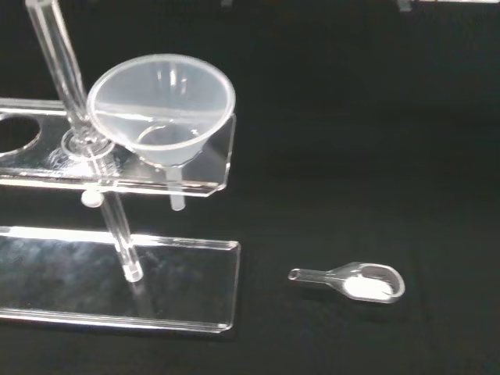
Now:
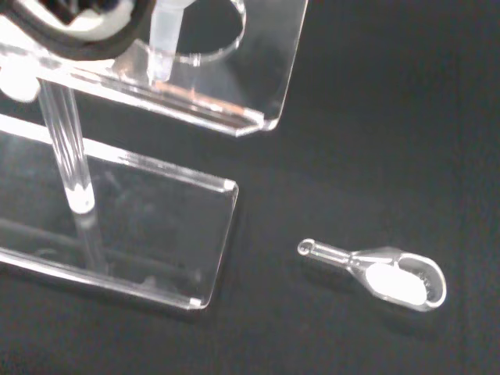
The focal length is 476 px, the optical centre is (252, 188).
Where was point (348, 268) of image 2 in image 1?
[327, 283]
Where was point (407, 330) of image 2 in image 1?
[380, 319]
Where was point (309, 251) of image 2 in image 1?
[296, 276]
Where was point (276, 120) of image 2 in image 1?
[224, 183]
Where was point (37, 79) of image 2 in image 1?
[100, 193]
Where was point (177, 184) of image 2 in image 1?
[196, 251]
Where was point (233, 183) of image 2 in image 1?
[236, 242]
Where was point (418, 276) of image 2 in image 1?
[381, 279]
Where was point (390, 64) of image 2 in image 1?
[338, 134]
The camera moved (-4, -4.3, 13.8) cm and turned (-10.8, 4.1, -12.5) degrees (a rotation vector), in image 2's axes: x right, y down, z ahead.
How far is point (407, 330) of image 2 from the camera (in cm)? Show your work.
In image 1: (380, 319)
Lens distortion: small
Corrected for the turn = (380, 319) rotated by (10.8, -4.1, 12.5) degrees = (320, 245)
Shift in x = 320 − 407 = -87 px
Pixels from centre = 320 − 252 = 68 px
Depth = (focal length × move right − pixels from centre × move ahead) ÷ shift = (476 × (-4) − 68 × 13.8) ÷ (-87) = (-1904 − 938.4) ÷ (-87) = -2842.4 ÷ (-87) = 32.7 cm
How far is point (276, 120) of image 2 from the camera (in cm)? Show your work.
In image 1: (224, 183)
Lens distortion: small
Corrected for the turn = (224, 183) rotated by (10.8, -4.1, 12.5) degrees = (201, 82)
Shift in x = 201 − 276 = -75 px
Pixels from centre = 201 − 252 = -51 px
Depth = (focal length × move right − pixels from centre × move ahead) ÷ shift = (476 × (-4) − (-51) × 13.8) ÷ (-75) = (-1904 − (-703.8)) ÷ (-75) = -1200.2 ÷ (-75) = 16.0 cm
